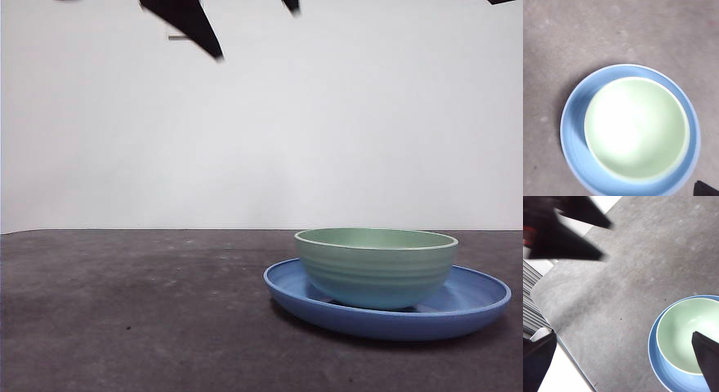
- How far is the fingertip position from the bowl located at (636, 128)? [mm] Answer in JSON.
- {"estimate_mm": 270}
